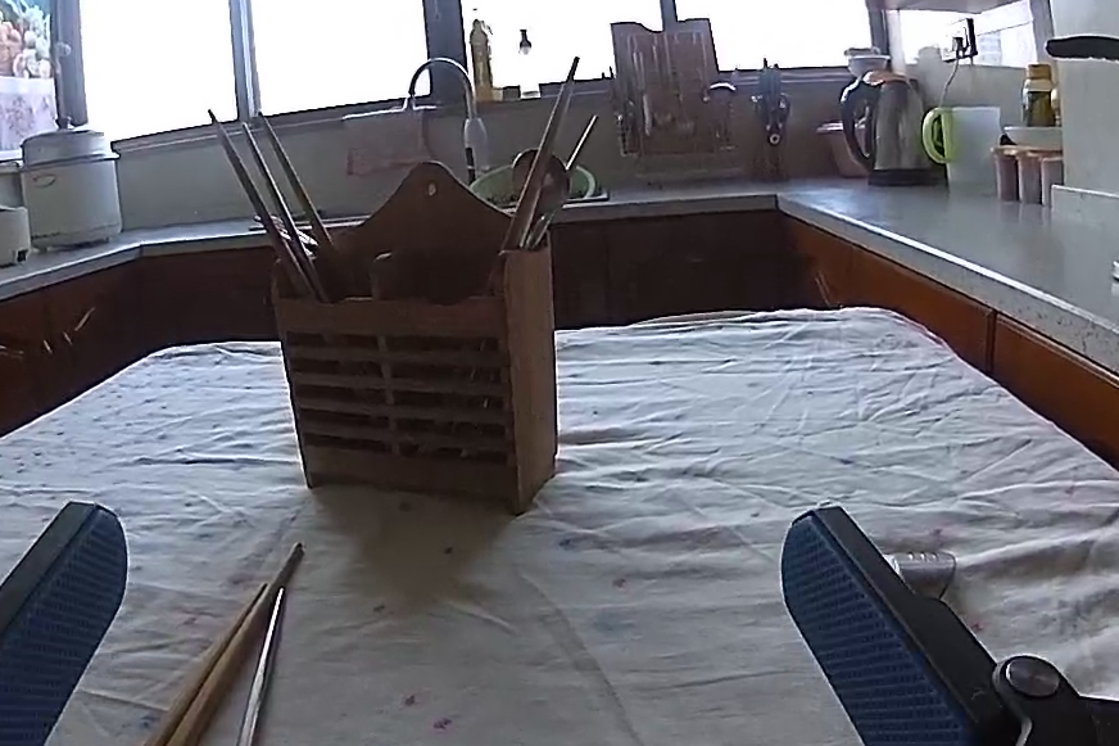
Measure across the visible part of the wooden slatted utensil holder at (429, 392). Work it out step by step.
Actual size ≈ 18.8 cm
Edge pixels: (409, 175), (420, 491)
Apparent size = sqrt((420 - 409)^2 + (491 - 175)^2) = 316 px
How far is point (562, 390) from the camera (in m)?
0.600
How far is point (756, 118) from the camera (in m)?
1.827
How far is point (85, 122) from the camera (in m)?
2.569
